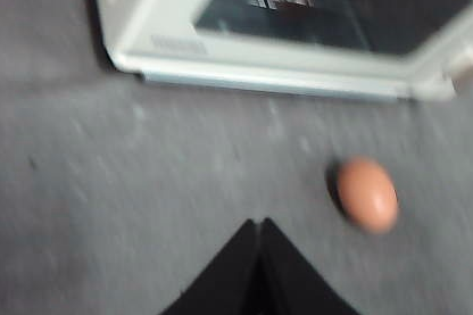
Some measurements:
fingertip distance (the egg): 302 mm
